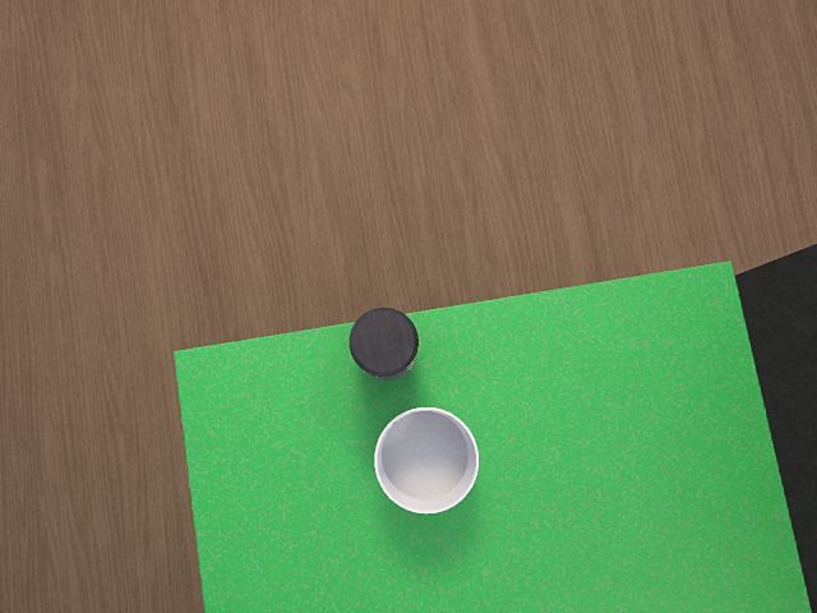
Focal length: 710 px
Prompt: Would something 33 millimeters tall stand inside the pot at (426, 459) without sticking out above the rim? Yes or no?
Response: yes

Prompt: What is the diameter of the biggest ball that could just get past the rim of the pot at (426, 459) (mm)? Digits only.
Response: 98

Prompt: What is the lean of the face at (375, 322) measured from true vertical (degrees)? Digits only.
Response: 90

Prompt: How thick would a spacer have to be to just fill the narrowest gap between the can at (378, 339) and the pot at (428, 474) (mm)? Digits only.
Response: 36

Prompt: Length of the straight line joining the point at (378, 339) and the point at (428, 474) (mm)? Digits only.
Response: 188

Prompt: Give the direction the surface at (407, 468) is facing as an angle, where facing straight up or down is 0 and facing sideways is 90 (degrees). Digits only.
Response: 0

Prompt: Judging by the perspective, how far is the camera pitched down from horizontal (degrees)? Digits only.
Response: 82

